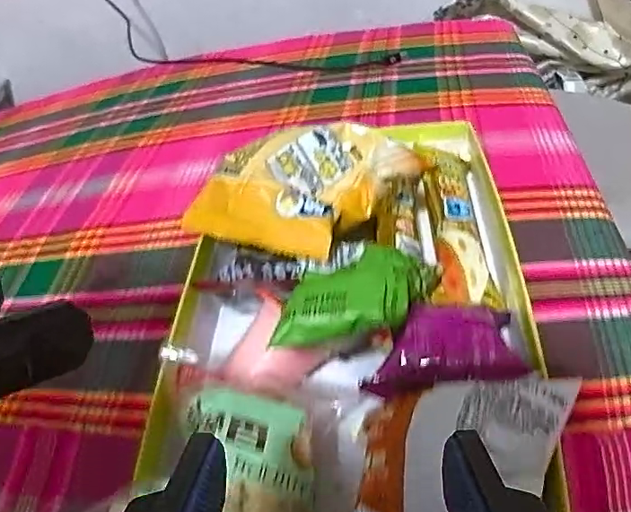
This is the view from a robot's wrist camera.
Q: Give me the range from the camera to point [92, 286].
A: Depth: 33.7 centimetres.
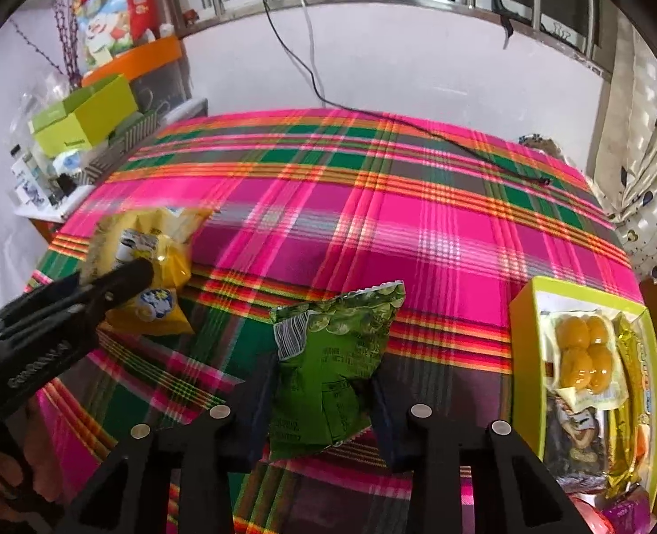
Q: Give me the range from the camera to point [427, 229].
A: Depth: 20.1 centimetres.
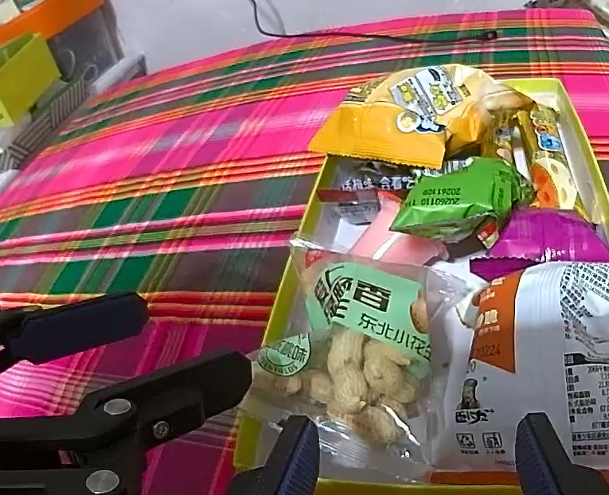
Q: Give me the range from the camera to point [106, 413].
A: Depth: 10.6 centimetres.
